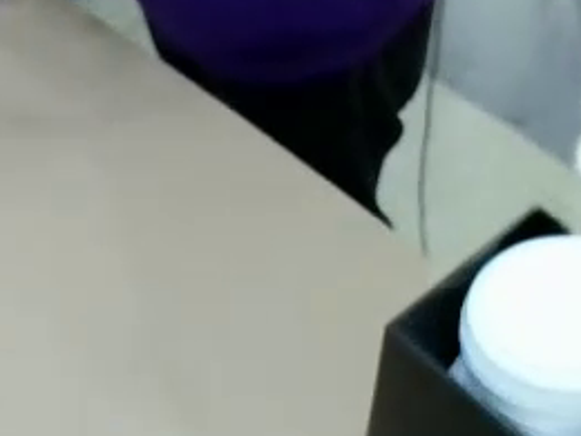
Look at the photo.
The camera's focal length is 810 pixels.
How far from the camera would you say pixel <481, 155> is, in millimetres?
1975 mm
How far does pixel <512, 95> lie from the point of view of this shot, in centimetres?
216.6 cm
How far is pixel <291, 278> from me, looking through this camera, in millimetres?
542 mm
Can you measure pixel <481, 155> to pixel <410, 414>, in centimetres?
167.9 cm
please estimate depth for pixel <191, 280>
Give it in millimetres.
540 mm
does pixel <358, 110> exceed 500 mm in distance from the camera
yes
